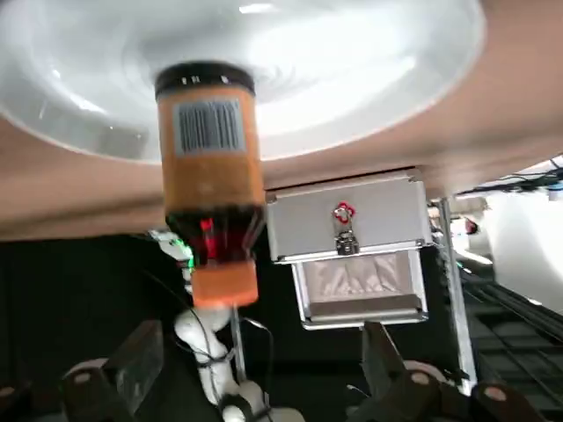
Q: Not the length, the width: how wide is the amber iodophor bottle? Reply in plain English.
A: Edge to edge, the amber iodophor bottle spans 0.041m.
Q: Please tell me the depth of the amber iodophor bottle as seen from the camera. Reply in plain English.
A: From where the picture was taken, the amber iodophor bottle is about 0.134m away.
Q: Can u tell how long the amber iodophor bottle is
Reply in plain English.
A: Measured end to end, the amber iodophor bottle is approximately 0.100m.
